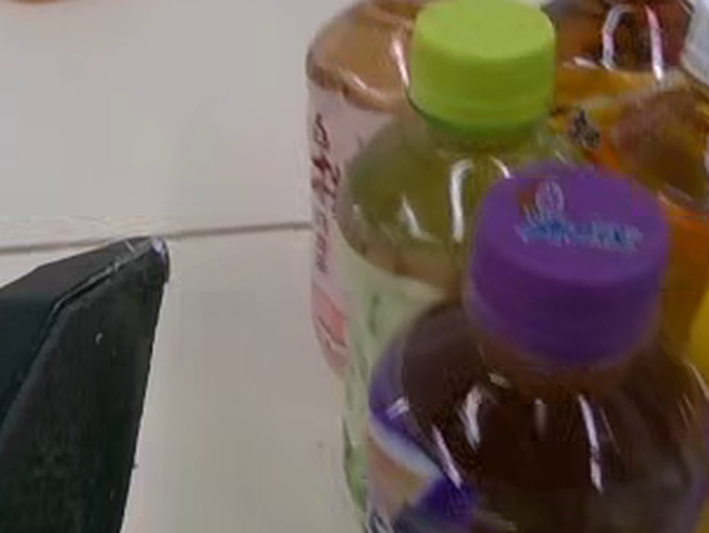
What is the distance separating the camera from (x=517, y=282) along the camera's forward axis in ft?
0.432

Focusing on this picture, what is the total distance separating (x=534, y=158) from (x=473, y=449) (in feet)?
0.233

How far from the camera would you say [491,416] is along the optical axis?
146mm

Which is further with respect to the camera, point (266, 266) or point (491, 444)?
point (266, 266)

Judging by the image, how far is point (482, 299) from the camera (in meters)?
0.140

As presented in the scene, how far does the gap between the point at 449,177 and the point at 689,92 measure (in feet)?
0.197

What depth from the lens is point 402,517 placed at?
16.1 cm

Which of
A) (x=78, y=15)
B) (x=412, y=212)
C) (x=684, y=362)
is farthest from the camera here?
(x=78, y=15)

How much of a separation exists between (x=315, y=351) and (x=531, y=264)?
7.94 inches

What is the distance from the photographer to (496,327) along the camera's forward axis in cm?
13.9

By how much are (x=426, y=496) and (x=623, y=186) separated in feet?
0.194

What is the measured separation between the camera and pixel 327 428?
30.0cm

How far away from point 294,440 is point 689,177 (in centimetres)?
15.3

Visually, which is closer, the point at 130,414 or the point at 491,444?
the point at 130,414

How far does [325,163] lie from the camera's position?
0.885 feet

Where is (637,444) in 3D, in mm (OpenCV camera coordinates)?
(45, 28, 146)

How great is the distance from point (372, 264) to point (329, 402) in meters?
0.114

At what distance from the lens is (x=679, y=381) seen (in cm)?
15.4

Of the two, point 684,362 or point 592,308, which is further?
point 684,362

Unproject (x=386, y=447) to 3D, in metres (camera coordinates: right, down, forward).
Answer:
(0.006, 0.030, 0.158)

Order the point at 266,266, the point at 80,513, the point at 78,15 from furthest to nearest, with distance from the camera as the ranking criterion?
the point at 78,15, the point at 266,266, the point at 80,513

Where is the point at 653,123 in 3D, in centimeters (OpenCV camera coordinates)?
(7.0, -3.3, 21.0)

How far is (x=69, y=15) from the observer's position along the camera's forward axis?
52.4cm
